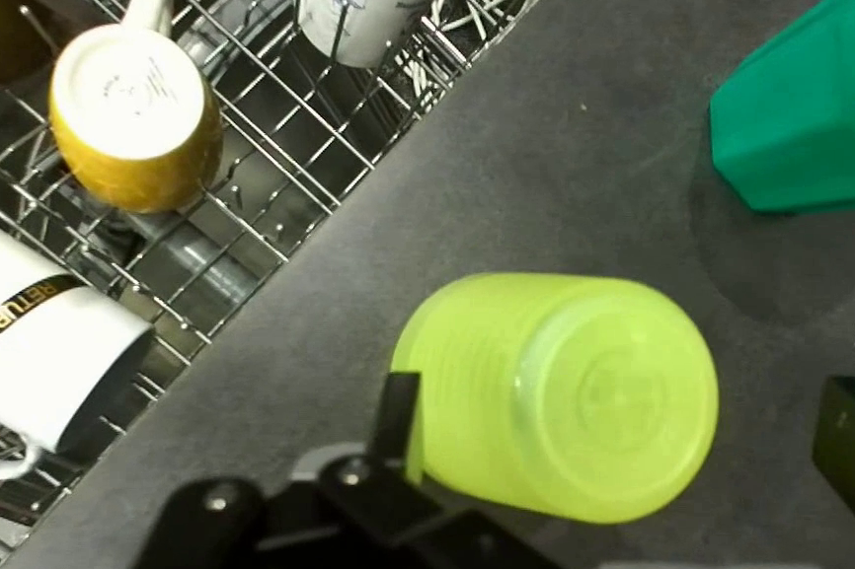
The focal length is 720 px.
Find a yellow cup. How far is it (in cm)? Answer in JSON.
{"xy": [135, 112], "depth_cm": 34.2}
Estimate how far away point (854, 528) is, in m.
0.297
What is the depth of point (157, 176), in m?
0.365
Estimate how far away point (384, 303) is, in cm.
23.7
